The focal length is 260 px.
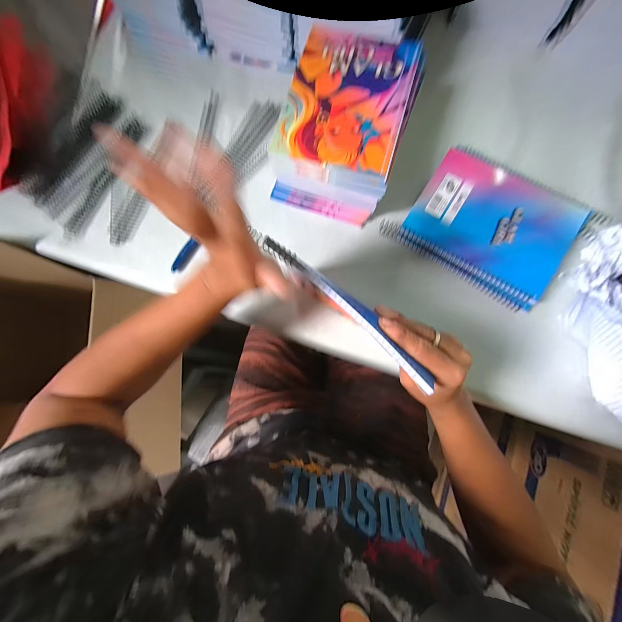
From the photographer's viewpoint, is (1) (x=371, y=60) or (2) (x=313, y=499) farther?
(1) (x=371, y=60)

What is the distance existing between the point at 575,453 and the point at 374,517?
536mm

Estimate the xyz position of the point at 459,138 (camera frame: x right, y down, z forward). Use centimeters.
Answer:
(23.5, -27.3, 41.5)

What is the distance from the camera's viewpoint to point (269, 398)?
464mm

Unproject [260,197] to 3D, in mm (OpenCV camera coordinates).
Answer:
(-78, -174, 401)

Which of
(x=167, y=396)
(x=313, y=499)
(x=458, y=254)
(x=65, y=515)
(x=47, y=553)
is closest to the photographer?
(x=47, y=553)

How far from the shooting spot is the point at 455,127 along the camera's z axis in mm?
417

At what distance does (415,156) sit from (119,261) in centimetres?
49.2

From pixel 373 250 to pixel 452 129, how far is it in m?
0.247

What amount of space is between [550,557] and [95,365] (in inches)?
18.16

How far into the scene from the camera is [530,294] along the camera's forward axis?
33.5 cm

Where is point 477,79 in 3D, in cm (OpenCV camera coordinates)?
(26.6, -36.9, 41.8)

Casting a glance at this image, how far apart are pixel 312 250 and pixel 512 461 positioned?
701 millimetres

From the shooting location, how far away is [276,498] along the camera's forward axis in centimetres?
21.5

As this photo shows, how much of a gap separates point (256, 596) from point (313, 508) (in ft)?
0.232

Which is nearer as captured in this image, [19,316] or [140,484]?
[140,484]

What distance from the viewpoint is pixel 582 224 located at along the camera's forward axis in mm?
346

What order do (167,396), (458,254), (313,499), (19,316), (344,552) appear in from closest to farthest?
(344,552)
(313,499)
(458,254)
(167,396)
(19,316)

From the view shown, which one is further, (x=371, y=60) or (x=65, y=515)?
(x=371, y=60)

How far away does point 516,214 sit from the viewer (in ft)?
1.151

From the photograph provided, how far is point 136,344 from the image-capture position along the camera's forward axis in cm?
24.7

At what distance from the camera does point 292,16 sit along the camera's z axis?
36.2 centimetres

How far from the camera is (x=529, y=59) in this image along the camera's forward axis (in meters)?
0.415
